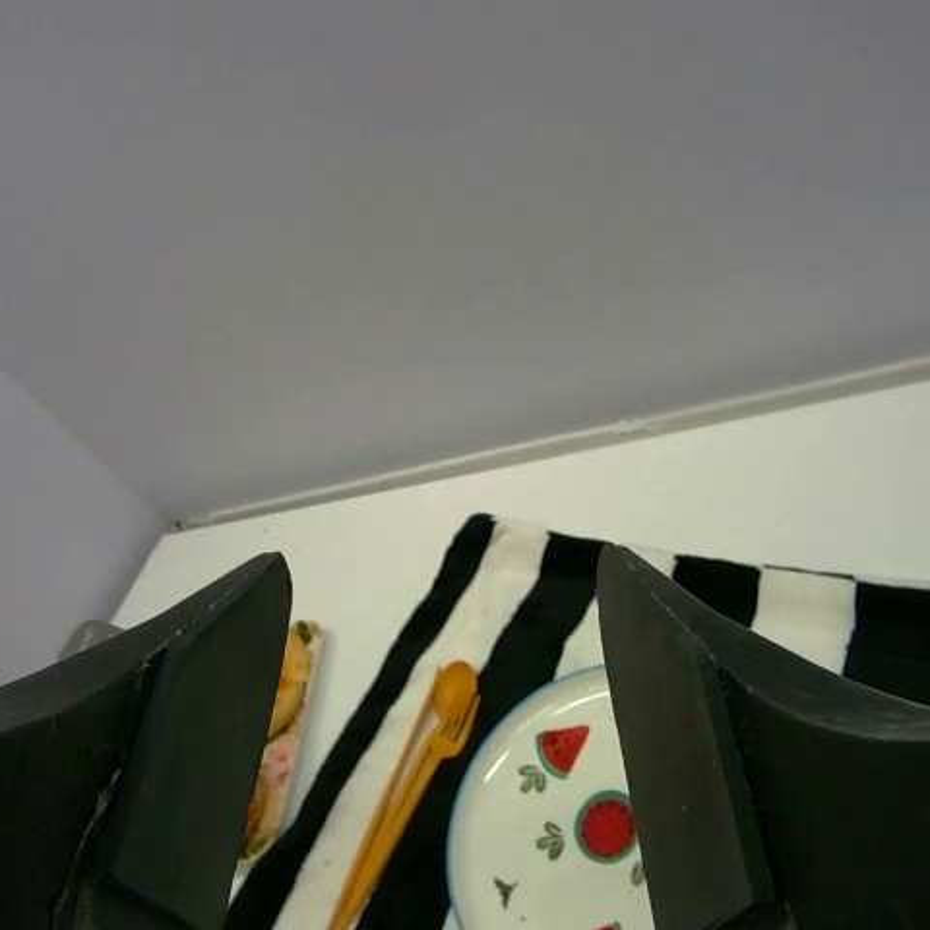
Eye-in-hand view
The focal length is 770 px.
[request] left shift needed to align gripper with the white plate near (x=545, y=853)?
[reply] No
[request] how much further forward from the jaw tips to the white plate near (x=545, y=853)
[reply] ~3.3 cm
